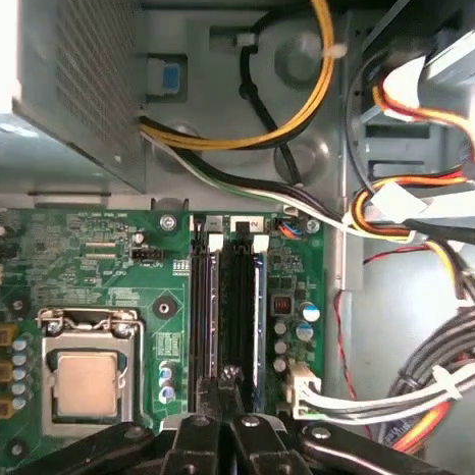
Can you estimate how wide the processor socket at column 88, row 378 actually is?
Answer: 3.1 cm
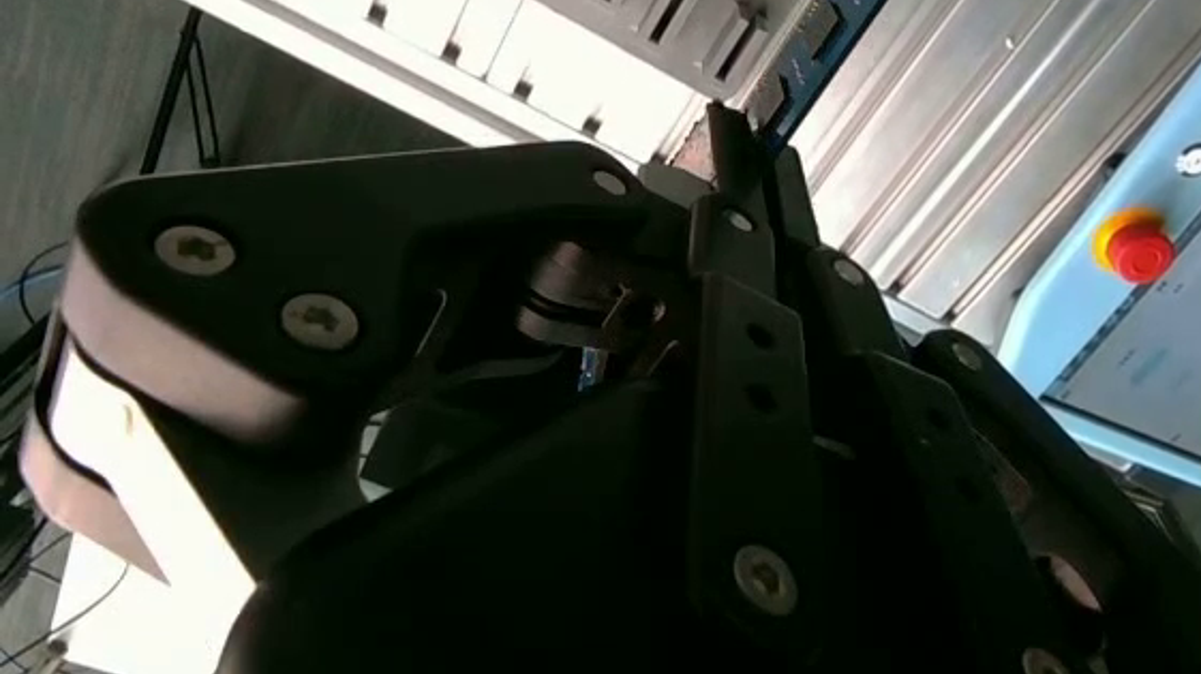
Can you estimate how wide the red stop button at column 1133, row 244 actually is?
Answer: 3.8 cm
